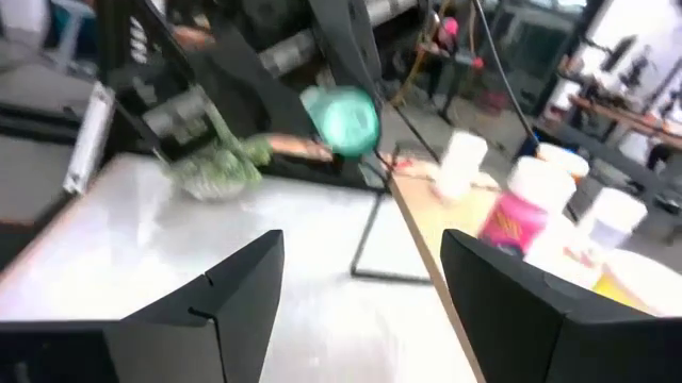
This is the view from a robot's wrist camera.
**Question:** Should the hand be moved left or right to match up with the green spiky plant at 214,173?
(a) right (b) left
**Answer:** (b)

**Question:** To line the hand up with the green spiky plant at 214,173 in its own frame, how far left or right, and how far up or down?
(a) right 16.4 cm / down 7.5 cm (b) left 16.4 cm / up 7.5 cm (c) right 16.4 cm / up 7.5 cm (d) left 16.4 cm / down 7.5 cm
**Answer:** (d)

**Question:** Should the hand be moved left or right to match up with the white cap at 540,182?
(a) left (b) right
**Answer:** (b)

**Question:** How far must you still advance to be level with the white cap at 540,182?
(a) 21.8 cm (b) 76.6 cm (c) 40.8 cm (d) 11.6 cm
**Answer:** (d)

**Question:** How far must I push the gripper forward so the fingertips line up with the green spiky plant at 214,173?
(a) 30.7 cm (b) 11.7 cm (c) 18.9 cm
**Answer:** (a)

